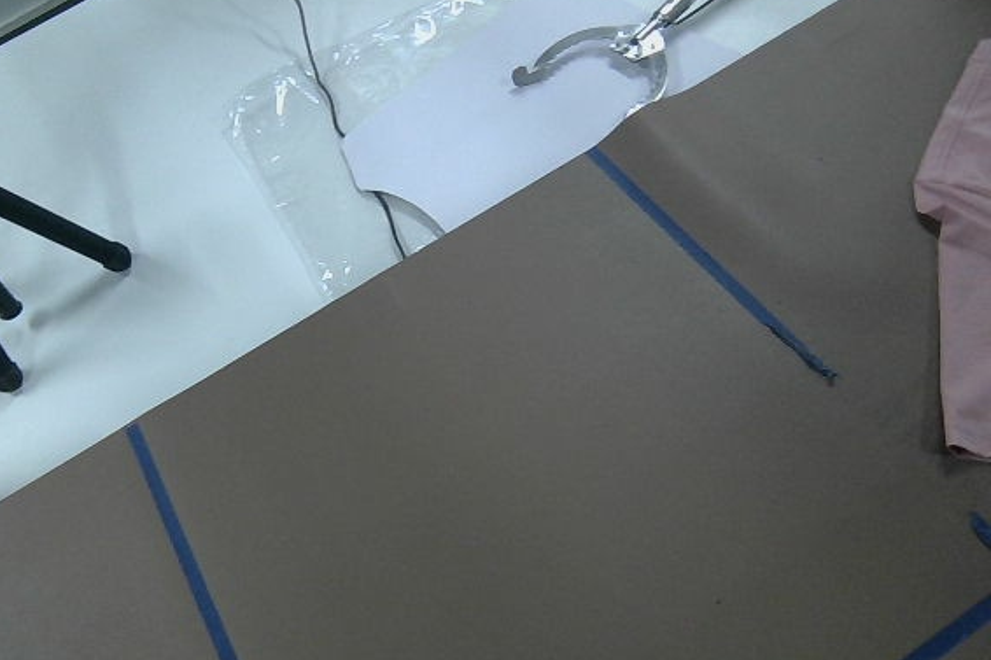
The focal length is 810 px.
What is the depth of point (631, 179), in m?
0.62
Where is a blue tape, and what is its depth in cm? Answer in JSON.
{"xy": [646, 203], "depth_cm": 60.4}
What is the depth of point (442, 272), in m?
0.61
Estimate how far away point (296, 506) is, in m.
0.54
